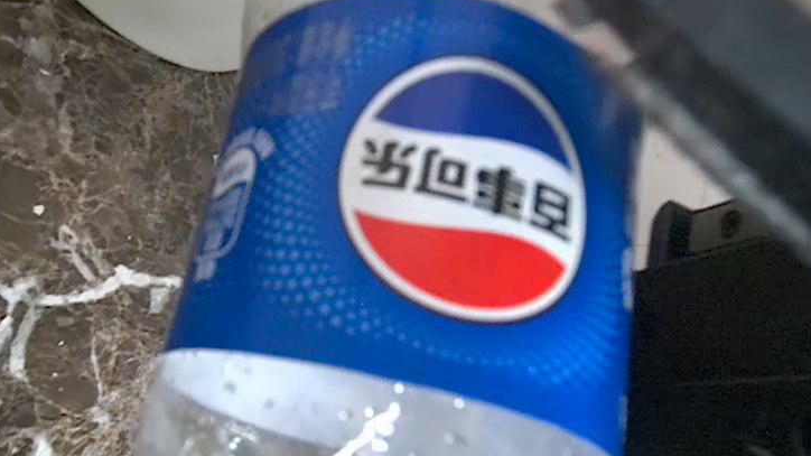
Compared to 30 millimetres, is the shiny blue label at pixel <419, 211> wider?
yes

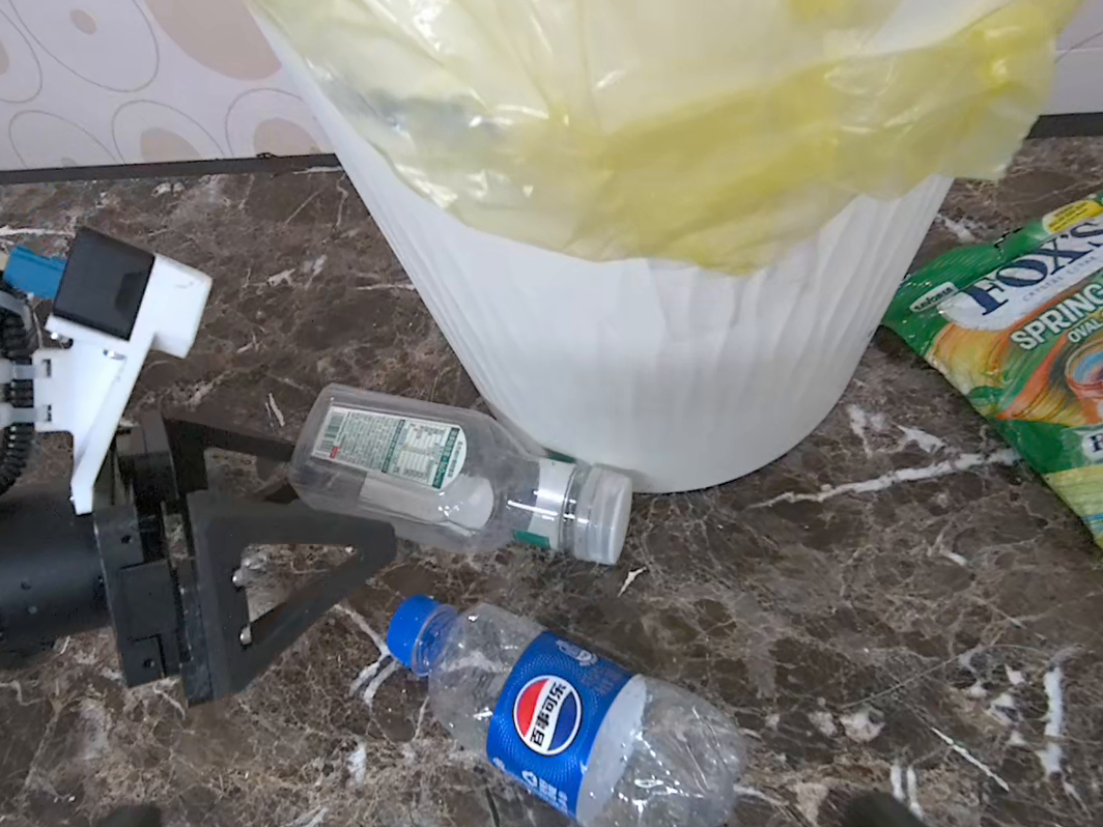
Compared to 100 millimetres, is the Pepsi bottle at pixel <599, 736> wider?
no

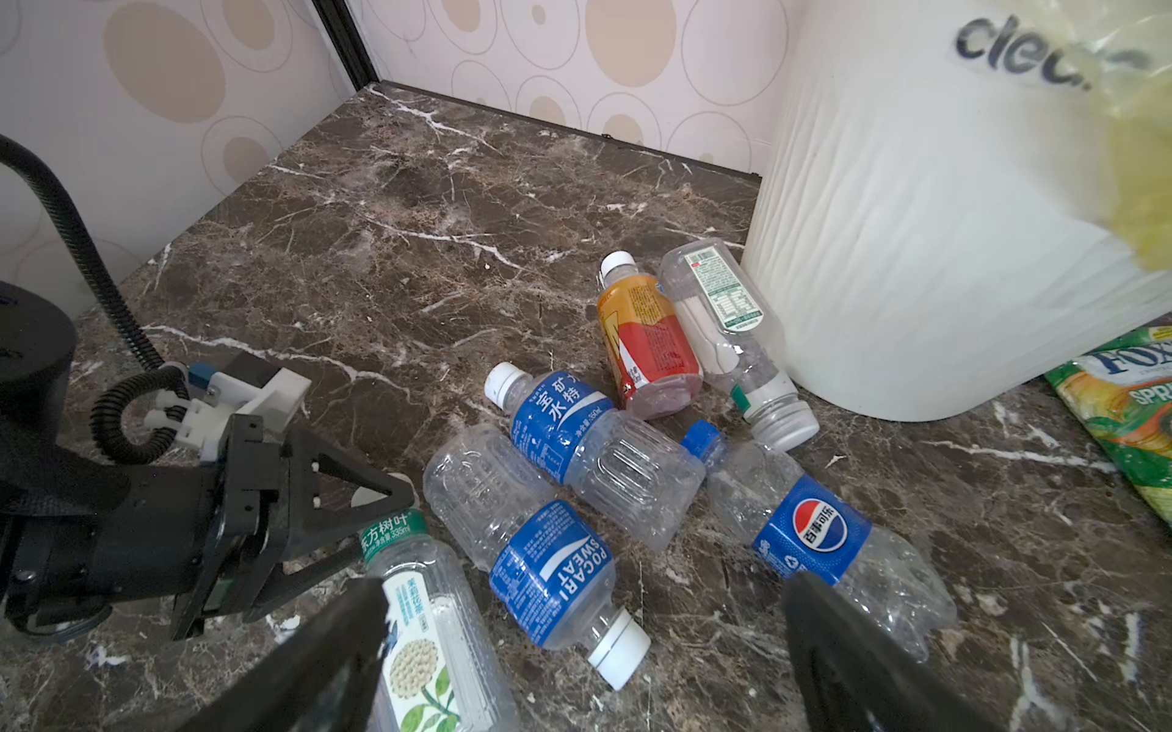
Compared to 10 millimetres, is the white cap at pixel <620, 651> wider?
yes

